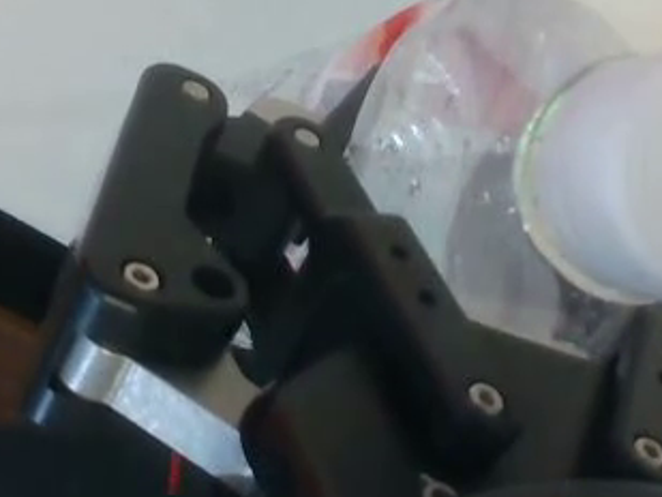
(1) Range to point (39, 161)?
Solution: 721 mm
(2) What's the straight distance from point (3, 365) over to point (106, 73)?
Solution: 579 mm
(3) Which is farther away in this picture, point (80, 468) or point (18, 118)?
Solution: point (80, 468)
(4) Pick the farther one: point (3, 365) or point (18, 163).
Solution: point (3, 365)
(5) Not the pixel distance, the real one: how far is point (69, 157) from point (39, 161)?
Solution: 20 mm
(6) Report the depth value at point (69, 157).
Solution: 714 mm
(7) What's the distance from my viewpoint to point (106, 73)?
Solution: 633 mm
